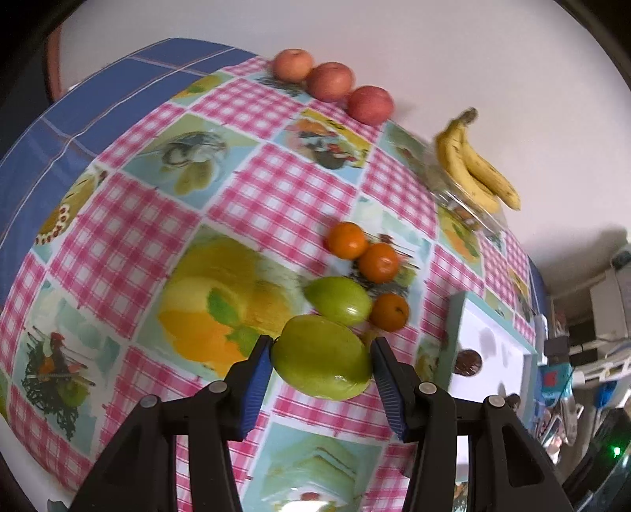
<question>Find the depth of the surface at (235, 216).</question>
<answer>Looks like 20.4 cm.</answer>
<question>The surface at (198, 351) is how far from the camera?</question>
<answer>It's roughly 15.8 cm from the lens.</answer>
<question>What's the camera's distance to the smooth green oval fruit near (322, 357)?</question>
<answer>Maybe 9.6 cm.</answer>
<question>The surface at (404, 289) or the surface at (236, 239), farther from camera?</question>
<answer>Looks like the surface at (404, 289).</answer>
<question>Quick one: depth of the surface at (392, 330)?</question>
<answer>Roughly 21.3 cm.</answer>
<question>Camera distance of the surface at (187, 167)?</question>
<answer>Roughly 19.8 cm.</answer>
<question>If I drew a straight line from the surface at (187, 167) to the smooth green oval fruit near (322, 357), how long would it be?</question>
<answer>Approximately 22.1 cm.</answer>
